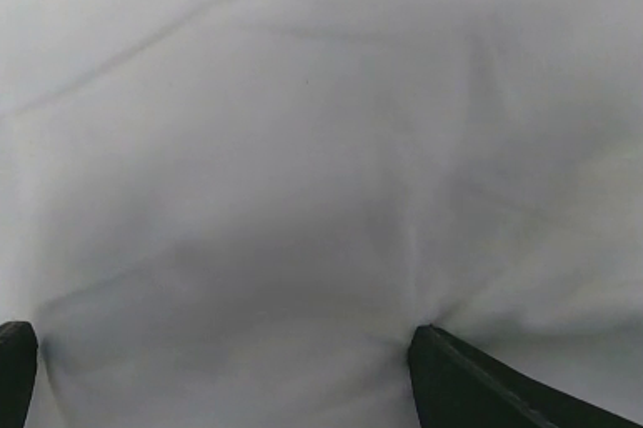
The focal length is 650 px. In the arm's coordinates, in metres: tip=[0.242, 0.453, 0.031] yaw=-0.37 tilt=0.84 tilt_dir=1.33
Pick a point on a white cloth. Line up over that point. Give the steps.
White cloth: pixel (230, 125)
Where the gripper would land: (218, 344)
Gap right in the image ~ 0.004 m
Gap up in the image ~ 0.048 m
Image right, in the arm's axes = (cos(yaw), sin(yaw)) = (cos(-0.37), sin(-0.37)) = (0.932, -0.362)
Image up, in the arm's axes = (-sin(yaw), cos(yaw)) = (0.362, 0.932)
Move = gap right * image right + gap up * image up = 0.004 * (0.932, -0.362) + 0.048 * (0.362, 0.932) = (0.021, 0.043) m
Goal = tip + move = (0.242, 0.453) + (0.021, 0.043) = (0.263, 0.496) m
Length of the move = sqrt(0.021**2 + 0.043**2) = 0.048 m
Lined up before moving (within 0.02 m)? 0.048 >= 0.02, so no
